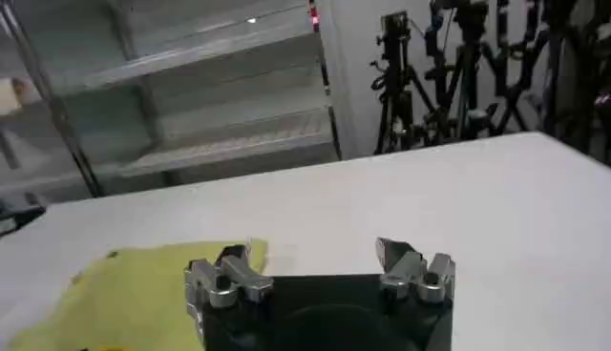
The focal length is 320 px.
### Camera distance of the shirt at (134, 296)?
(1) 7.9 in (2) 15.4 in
2

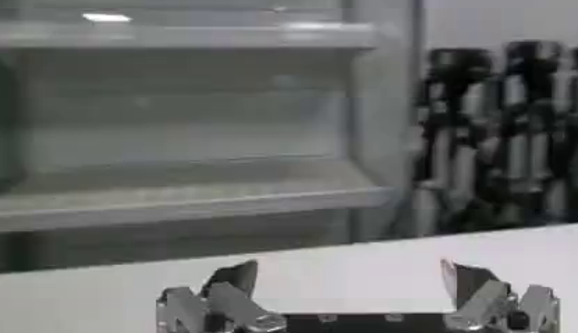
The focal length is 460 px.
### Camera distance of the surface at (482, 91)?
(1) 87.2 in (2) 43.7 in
2

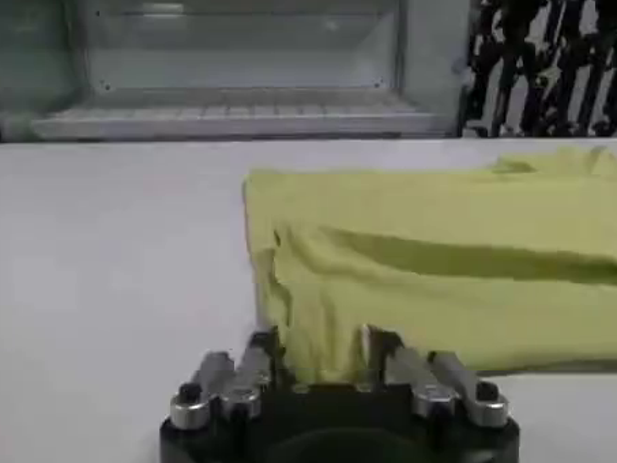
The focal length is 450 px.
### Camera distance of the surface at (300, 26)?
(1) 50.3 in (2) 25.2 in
1

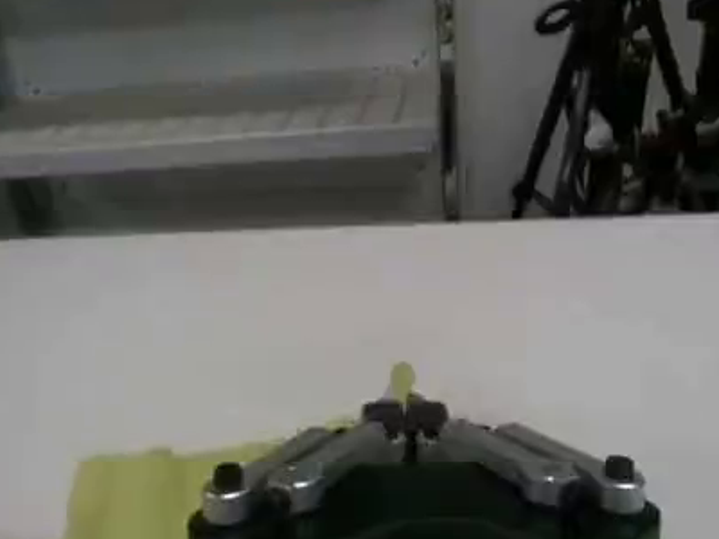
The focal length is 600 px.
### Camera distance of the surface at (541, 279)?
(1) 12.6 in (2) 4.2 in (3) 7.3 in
1

